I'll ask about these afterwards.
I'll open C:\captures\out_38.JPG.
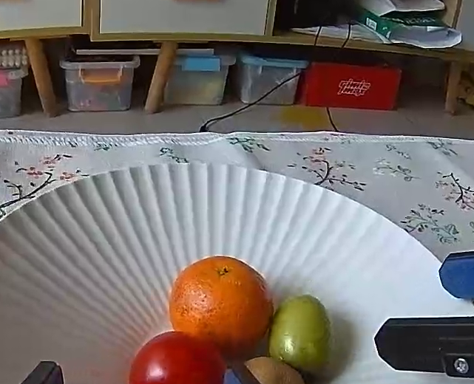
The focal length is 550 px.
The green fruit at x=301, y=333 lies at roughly 20.6 centimetres from the camera.
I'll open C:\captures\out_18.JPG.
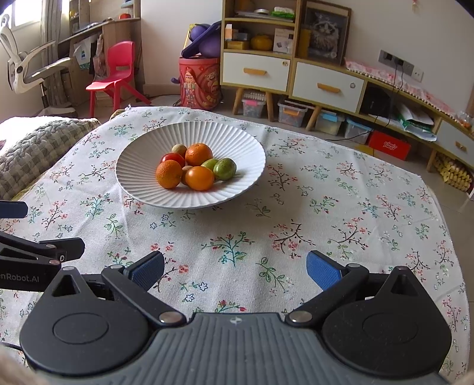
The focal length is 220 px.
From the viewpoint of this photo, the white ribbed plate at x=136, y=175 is 27.8 centimetres away.
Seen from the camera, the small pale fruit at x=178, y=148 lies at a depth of 31.7 centimetres.
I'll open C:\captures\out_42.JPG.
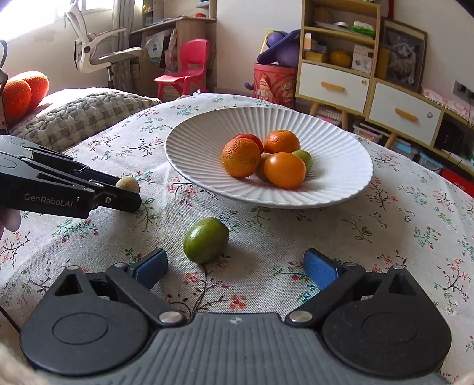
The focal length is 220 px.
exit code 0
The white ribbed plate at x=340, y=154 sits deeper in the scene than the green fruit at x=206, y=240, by 7.9 centimetres.
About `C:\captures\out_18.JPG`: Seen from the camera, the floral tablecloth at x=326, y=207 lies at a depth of 29.7 centimetres.
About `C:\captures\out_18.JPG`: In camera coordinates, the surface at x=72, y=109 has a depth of 129.4 centimetres.
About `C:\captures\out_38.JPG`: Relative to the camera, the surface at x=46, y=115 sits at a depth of 114.5 centimetres.
